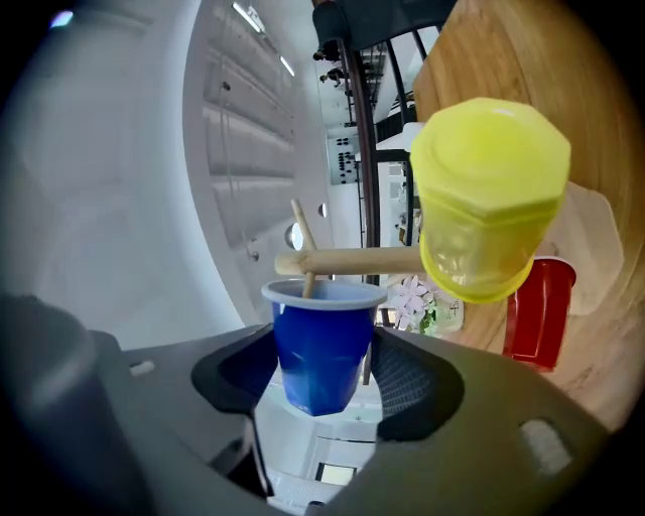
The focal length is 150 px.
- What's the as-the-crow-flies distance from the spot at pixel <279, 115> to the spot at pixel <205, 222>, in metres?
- 5.80m.
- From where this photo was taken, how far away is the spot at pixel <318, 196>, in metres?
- 6.28m.
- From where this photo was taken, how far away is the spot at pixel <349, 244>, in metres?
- 6.97m.
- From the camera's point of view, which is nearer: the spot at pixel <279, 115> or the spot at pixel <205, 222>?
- The spot at pixel <205, 222>.
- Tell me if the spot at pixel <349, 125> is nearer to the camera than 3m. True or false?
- False.
